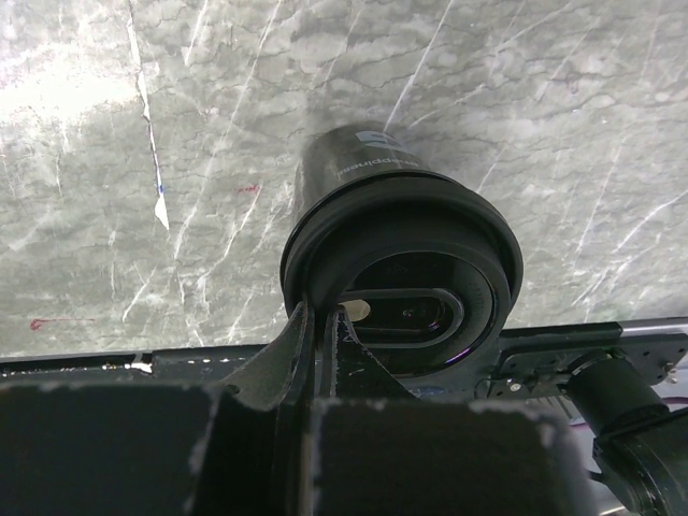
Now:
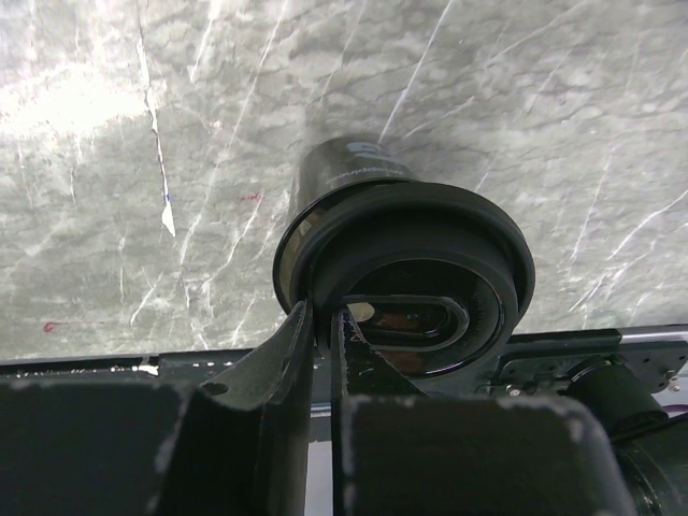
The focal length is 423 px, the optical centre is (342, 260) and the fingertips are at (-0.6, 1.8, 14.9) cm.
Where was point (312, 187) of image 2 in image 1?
[318, 179]
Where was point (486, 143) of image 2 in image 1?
[494, 133]
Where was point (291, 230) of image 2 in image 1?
[301, 225]
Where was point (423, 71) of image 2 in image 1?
[431, 56]
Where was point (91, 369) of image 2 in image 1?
[82, 367]
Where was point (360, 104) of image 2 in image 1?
[365, 91]
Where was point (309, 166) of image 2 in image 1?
[313, 156]
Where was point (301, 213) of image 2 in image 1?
[312, 207]
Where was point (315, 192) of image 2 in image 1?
[322, 185]
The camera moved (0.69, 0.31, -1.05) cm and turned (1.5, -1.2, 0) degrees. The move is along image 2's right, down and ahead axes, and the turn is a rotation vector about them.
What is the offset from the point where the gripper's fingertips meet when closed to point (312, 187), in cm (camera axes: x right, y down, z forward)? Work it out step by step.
Same point in image 1: (318, 179)
Lens distortion: small
Corrected for the turn = (318, 179) rotated by (-1.5, 1.2, 0) degrees = (327, 190)
Disparity in x = 327 - 312 = 15 px
Pixels from centre = 327 - 342 = -15 px
Depth = (focal length × move right - pixels from centre × move ahead) / disparity = (423 × 0.69 - (-15) × (-1.05)) / 15 = (291.87 - 15.75) / 15 = 276.12 / 15 = 18.4 cm
Right of the camera = (x - centre x) × depth / focal length = (312 - 342) × 18.4 / 423 = -1.3 cm
Down from the camera = (y - centre y) × depth / focal length = (187 - 260) × 18.4 / 423 = -3.2 cm
Offset = (right, down, depth) - fingertips = (-1.3, -3.2, 18.4) - (-0.6, 1.8, 14.9) = (-0.7, -5.0, 3.5) cm
Would the fingertips close on that exact spot? no
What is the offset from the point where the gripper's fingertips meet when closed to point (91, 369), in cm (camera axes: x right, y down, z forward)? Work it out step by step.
Same point in image 1: (82, 367)
Lens distortion: small
Corrected for the turn = (82, 367) rotated by (-1.5, 1.2, 0) degrees = (92, 377)
Disparity in y = 377 - 369 = 8 px, too small to triangulate
Depth ≈ 31.6 cm
Right of the camera ≈ -19.0 cm
Down from the camera ≈ 8.2 cm
Offset = (right, down, depth) - fingertips = (-19.0, 8.2, 31.6) - (-0.6, 1.8, 14.9) = (-18.4, 6.4, 16.7) cm
Would the fingertips close on that exact spot? no
